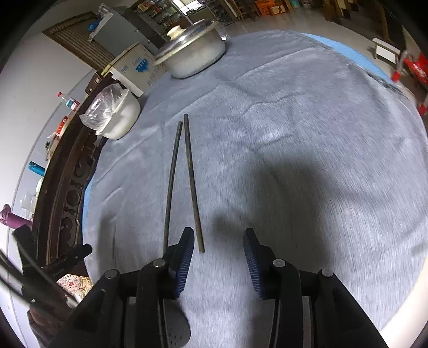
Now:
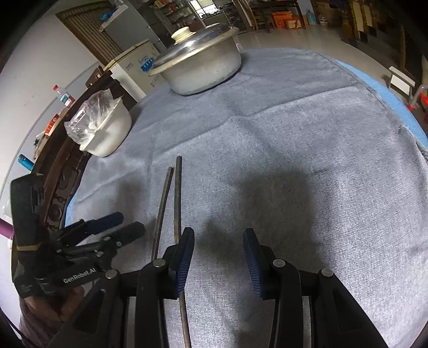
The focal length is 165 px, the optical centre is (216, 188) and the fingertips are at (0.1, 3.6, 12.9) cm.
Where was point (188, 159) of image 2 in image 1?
[193, 114]
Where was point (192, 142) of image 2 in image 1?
[194, 103]
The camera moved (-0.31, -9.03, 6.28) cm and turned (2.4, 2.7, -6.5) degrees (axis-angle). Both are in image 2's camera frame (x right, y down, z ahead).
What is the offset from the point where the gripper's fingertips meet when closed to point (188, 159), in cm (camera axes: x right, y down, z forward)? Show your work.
In image 1: (193, 114)
Lens distortion: too large to triangulate
Depth ≈ 22.0 cm
Right of the camera ≈ -3.9 cm
Down from the camera ≈ -4.0 cm
Offset = (right, down, depth) − fingertips = (-3.9, -4.0, 22.0) − (0.1, 3.6, 12.9) = (-4.0, -7.6, 9.1) cm
Between the fingers? no
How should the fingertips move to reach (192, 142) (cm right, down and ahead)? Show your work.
In image 1: (194, 103)
Lens distortion: too large to triangulate
Depth ≈ 23.1 cm
Right of the camera ≈ -3.5 cm
Down from the camera ≈ -6.8 cm
Offset = (right, down, depth) − fingertips = (-3.5, -6.8, 23.1) − (0.1, 3.6, 12.9) = (-3.6, -10.4, 10.2) cm
Between the fingers? no
